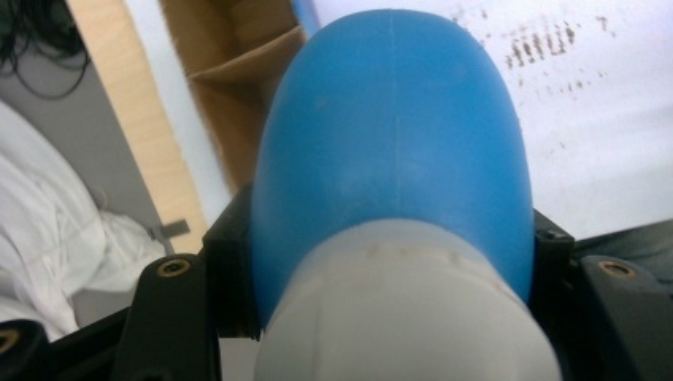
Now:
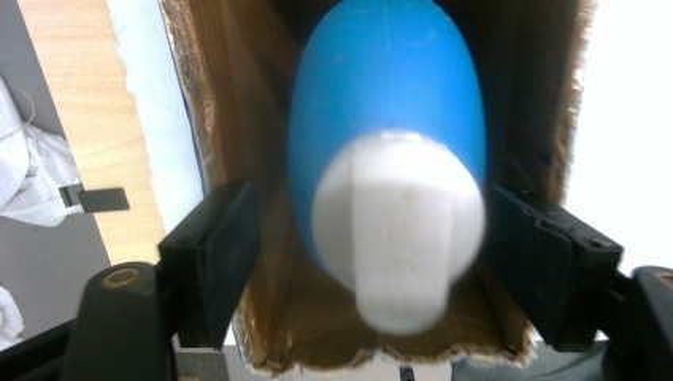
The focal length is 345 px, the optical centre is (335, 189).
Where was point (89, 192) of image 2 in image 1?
[166, 226]
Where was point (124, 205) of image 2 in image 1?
[187, 229]
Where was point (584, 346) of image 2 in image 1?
on the gripper
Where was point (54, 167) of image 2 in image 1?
[124, 241]
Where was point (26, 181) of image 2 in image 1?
[105, 256]
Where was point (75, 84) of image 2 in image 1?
[152, 162]
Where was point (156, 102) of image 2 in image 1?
[198, 162]
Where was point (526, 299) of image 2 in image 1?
on the gripper
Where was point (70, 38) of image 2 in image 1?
[148, 138]
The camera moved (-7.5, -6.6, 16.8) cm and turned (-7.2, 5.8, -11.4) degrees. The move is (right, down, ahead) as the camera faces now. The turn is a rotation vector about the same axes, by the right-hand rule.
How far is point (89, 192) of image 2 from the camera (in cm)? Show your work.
Match in image 1: (166, 226)
Lens distortion: small
With the camera's turn undone = (166, 226) rotated by (7.2, -5.8, 11.4) degrees = (120, 144)
Disparity in y = 144 - 192 = -48 px
Pixels from centre = 144 - 189 = -45 px
Depth = (focal length × move down - pixels from centre × move ahead) / disparity = (345 × (-6.6) - (-45) × 16.8) / (-48) = (-2277 - (-756)) / (-48) = -1521 / (-48) = 31.7 cm
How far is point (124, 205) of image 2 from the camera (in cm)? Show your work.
Match in image 1: (187, 229)
Lens distortion: small
With the camera's turn undone = (187, 229) rotated by (7.2, -5.8, 11.4) degrees = (143, 152)
Disparity in y = 152 - 205 = -53 px
Pixels from centre = 152 - 189 = -37 px
Depth = (focal length × move down - pixels from centre × move ahead) / disparity = (345 × (-6.6) - (-37) × 16.8) / (-53) = (-2277 - (-621.6)) / (-53) = -1655.4 / (-53) = 31.2 cm
